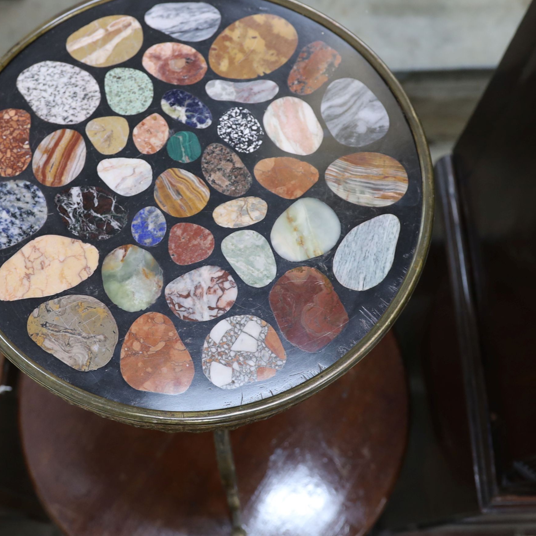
(1) Guess how far pixel (56, 50) is from the lens. Report lengths in centimeters. Leave out the unit.
Solution: 69.5
(2) Say which is nearer to the lens: the malachite green specimen seen at (132, 277) or the grey veined marble specimen seen at (184, 20).
Solution: malachite green specimen
(3) How distant is the orange marble specimen seen at (368, 179) from the malachite green specimen seen at (132, 277) in centimeters? Leave out the unit.
Solution: 21.7
(4) Looking at this photo, what's the depth of the oval stone specimen seen at (45, 267) in centimeters? Leave out the unit.
Solution: 61.4
